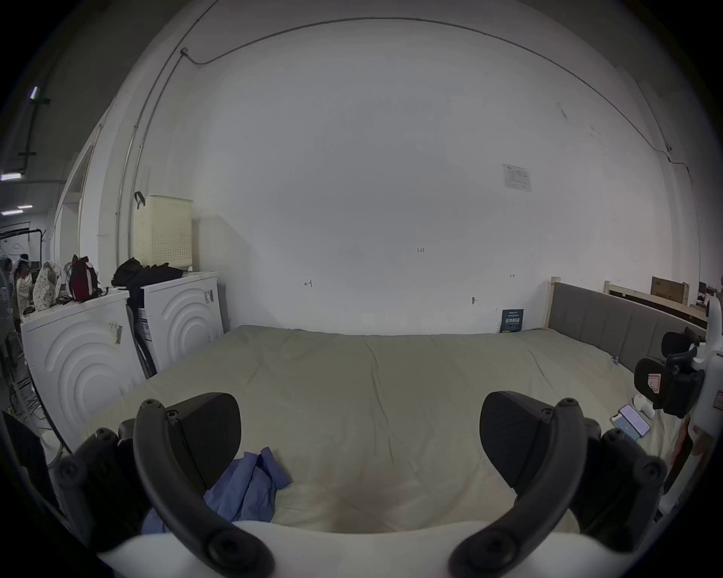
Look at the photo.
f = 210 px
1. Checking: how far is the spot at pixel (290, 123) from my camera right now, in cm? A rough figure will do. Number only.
107
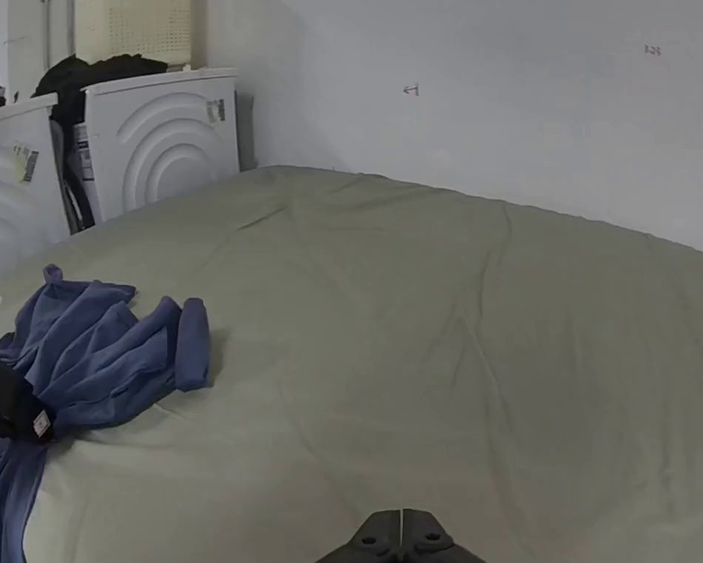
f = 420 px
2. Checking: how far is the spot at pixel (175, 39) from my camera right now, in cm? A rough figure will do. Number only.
130
